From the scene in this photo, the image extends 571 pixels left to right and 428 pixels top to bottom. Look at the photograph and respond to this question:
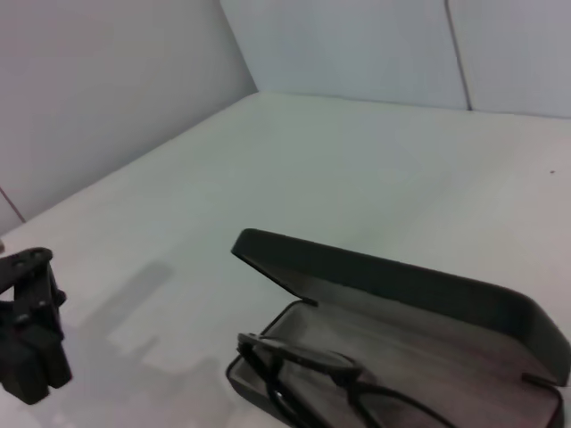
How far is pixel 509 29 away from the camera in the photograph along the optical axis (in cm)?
42.2

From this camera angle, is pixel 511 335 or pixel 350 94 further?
pixel 350 94

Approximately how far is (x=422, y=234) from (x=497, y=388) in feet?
0.489

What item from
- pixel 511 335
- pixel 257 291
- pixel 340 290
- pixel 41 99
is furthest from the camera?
pixel 41 99

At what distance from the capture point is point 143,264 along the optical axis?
1.574 feet

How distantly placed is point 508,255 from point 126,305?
0.942ft

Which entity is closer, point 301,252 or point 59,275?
point 301,252

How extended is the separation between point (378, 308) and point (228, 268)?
19.3cm

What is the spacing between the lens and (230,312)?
1.232 feet

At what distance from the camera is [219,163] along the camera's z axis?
0.621m

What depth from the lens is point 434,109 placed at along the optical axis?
536 millimetres

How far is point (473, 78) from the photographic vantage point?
0.477 m

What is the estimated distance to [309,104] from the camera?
686 mm

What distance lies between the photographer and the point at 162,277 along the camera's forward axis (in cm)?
44.8

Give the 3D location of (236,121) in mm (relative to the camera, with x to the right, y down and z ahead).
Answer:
(-75, -128, 736)

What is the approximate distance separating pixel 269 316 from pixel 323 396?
3.75 inches

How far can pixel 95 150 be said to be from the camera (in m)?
0.745

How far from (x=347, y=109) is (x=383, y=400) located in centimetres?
42.2

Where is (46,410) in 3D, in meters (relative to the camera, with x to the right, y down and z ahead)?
(-0.159, 0.127, 0.355)

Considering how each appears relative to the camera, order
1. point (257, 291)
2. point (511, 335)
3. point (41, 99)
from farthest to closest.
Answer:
1. point (41, 99)
2. point (257, 291)
3. point (511, 335)

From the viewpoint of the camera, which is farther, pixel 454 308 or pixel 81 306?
pixel 81 306

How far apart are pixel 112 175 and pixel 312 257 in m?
0.540

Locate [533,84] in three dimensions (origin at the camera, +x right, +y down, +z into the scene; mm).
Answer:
(193, -105, 434)
